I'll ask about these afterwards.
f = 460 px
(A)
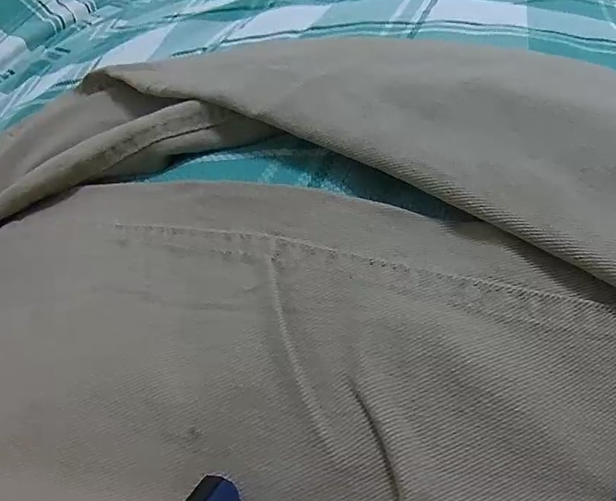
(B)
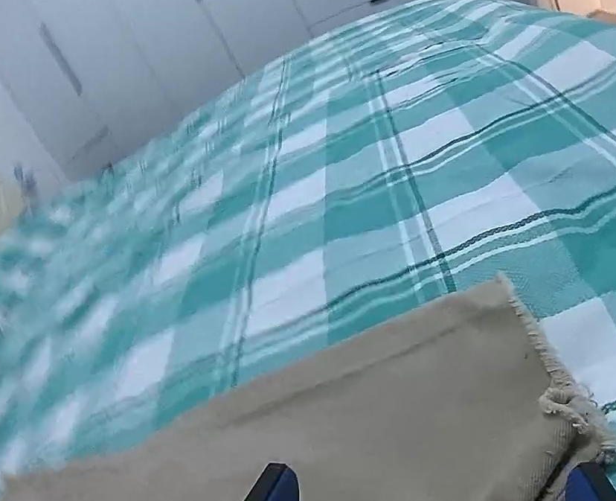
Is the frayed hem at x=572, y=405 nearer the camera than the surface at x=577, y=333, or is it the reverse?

the frayed hem at x=572, y=405

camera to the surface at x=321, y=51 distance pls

1223 mm

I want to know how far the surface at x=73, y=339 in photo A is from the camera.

134 mm

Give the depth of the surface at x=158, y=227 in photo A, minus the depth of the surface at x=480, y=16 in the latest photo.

-607 mm

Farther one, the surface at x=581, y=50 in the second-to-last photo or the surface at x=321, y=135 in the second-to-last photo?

the surface at x=581, y=50 in the second-to-last photo

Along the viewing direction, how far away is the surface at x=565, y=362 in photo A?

93 mm

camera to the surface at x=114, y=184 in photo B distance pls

1447 mm

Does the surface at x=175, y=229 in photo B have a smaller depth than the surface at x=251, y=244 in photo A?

no

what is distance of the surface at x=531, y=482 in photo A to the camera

80 mm

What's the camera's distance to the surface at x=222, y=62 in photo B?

2199 mm

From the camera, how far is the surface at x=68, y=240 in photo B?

1281 mm

